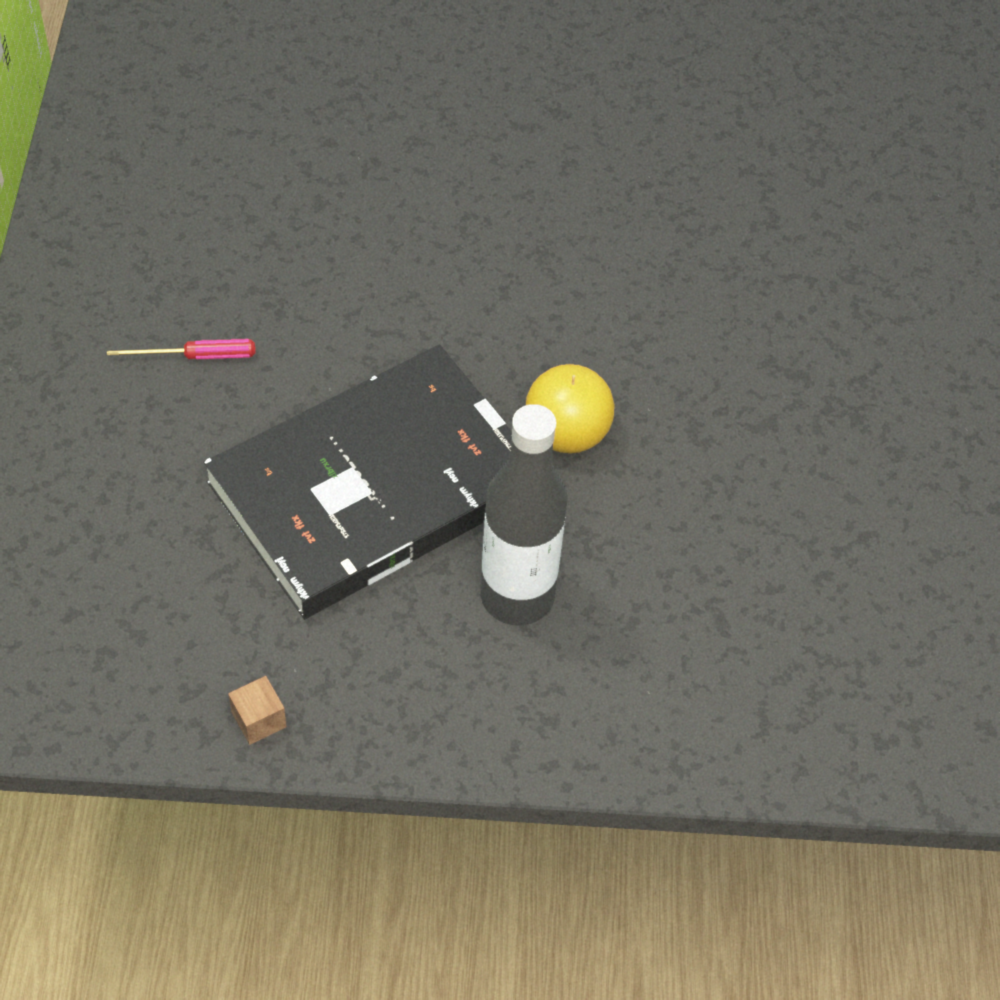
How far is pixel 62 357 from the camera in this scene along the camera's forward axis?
1.584 meters

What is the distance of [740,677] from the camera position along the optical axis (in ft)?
4.714

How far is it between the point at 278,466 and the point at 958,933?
0.991 m

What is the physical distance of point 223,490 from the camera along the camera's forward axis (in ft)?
4.857

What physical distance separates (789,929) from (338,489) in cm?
83.5

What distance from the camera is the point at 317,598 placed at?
4.710 feet

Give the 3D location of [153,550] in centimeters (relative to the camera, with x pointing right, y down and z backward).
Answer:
(-27.9, 4.1, -147.9)

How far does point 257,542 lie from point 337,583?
0.269 ft

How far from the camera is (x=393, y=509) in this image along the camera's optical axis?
147.6 centimetres

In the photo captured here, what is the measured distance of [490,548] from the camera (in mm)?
1386

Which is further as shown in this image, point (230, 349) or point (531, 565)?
point (230, 349)

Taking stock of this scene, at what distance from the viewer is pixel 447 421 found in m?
1.528

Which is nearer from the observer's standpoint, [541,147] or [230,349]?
[230,349]

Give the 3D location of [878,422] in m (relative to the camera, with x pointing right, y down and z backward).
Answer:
(0.326, -0.067, -1.583)

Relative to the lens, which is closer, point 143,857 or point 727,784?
point 727,784

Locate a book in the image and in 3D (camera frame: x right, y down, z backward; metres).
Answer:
[365, 479], at (-0.109, -0.017, -1.492)

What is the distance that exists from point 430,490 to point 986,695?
469mm

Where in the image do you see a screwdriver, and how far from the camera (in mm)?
(205,349), 1577 mm

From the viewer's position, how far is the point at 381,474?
58.86 inches
